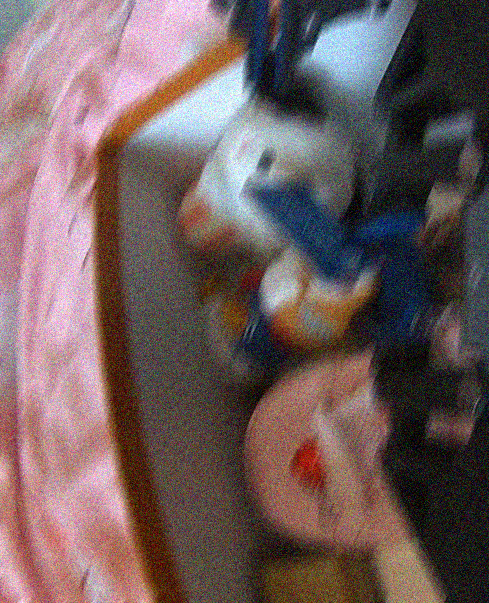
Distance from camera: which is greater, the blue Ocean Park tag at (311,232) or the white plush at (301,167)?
white plush
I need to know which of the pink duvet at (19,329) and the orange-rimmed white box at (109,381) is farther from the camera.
pink duvet
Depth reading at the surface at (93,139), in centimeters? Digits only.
37.0
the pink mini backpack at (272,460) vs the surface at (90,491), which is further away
surface at (90,491)
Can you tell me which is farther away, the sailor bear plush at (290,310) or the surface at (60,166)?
surface at (60,166)
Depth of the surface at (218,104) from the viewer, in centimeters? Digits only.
19.8
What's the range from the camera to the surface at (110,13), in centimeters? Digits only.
51.4
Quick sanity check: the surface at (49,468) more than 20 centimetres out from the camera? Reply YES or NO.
YES.
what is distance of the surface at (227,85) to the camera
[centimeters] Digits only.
18.8
